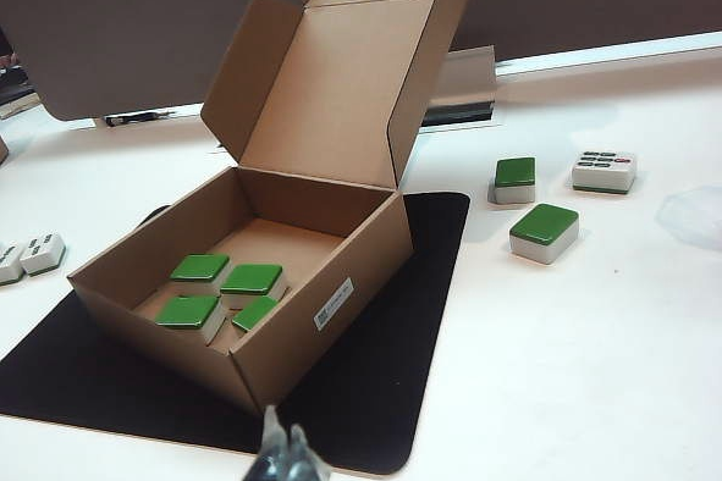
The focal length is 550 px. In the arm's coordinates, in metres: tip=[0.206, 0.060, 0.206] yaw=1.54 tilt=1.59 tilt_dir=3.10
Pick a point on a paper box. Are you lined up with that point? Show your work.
Paper box: pixel (308, 358)
Spot straight below the gripper: below the picture
Gap right in the picture ≈ -0.059 m
Gap up in the picture ≈ 0.215 m
Picture right, in the arm's axes = (cos(yaw), sin(yaw)) = (cos(1.54), sin(1.54)) = (0.031, 1.000)
Picture up, in the arm's axes = (-sin(yaw), cos(yaw)) = (-1.000, 0.031)
Move = gap right * picture right + gap up * picture up = -0.059 * (0.031, 1.000) + 0.215 * (-1.000, 0.031) = (-0.217, -0.052) m
Target = tip + move = (0.206, 0.060) + (-0.217, -0.052) = (-0.011, 0.008) m
Distance to move = sqrt((-0.217)^2 + (-0.052)^2) = 0.223 m
Lined up (within 0.02 m)? 0.223 >= 0.02, so no
